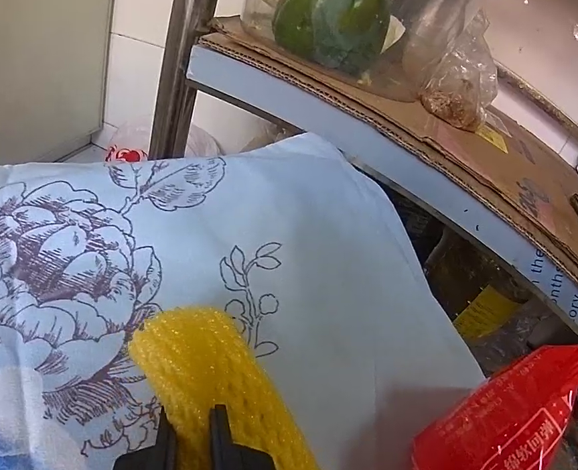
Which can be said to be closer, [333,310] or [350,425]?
[350,425]

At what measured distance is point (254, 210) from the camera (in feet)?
0.644

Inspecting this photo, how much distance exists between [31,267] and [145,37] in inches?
32.51

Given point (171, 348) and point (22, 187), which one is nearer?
point (171, 348)

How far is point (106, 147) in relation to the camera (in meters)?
0.997

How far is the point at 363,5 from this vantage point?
0.297 m

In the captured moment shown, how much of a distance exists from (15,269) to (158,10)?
0.808 meters

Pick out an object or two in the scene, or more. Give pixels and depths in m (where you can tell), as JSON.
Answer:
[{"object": "cardboard-lined shelf", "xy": [432, 129], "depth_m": 0.333}, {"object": "yellow foam net", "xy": [220, 377]}]

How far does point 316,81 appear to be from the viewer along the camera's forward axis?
0.321m

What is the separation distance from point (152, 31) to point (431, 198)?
74.3 cm

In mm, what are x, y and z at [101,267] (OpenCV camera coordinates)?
(-78, 12, 160)

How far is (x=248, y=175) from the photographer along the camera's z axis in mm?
204

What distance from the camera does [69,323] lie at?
0.448 feet

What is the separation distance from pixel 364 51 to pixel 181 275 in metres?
0.260

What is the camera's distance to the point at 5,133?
0.676 meters

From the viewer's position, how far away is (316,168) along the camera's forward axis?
0.756 ft

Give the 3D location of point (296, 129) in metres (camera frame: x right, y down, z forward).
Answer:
(0.009, -0.090, 0.346)

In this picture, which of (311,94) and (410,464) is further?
(311,94)
